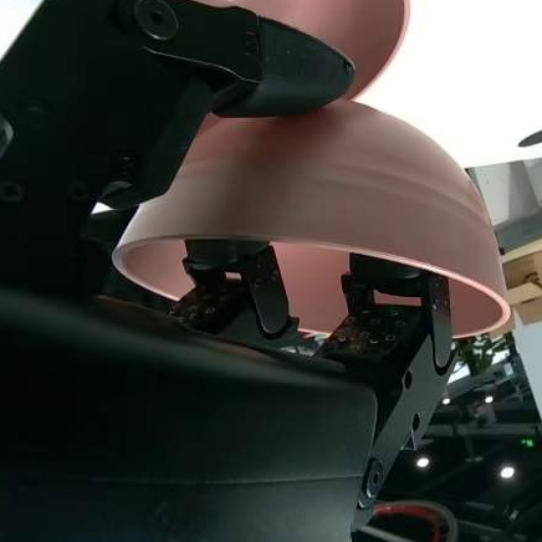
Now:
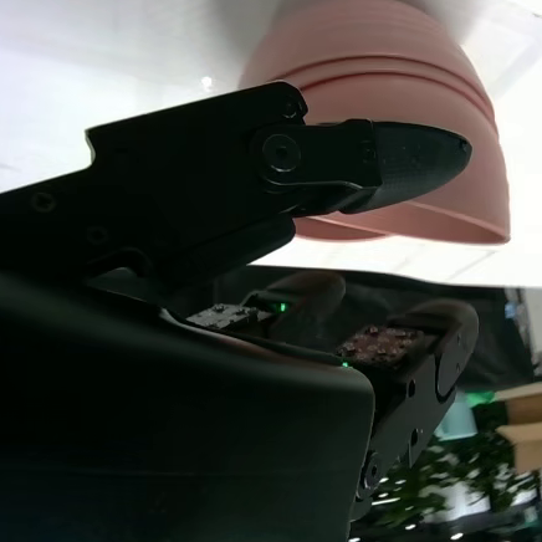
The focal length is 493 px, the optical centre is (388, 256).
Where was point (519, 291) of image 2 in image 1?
[468, 171]
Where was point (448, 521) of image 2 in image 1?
hidden
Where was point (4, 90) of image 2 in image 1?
out of view
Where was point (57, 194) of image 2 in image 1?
on the gripper
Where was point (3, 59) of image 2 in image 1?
out of view
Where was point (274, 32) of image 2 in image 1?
out of view
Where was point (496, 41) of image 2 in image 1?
out of view
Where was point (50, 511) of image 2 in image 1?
on the gripper
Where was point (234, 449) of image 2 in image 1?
on the gripper
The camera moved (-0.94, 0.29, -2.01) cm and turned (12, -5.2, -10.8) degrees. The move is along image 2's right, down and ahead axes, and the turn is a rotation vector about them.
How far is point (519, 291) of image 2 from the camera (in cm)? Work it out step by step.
In image 1: (468, 171)
Lens distortion: small
Corrected for the turn = (468, 171) rotated by (-12, 5.2, 10.8) degrees = (519, 295)
Disparity in y = 295 - 291 = 4 px, too small to triangulate
Estimated depth ≈ 111.6 cm
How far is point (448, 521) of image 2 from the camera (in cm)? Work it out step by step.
In image 1: hidden, so can't triangulate
Estimated depth ≈ 509.0 cm
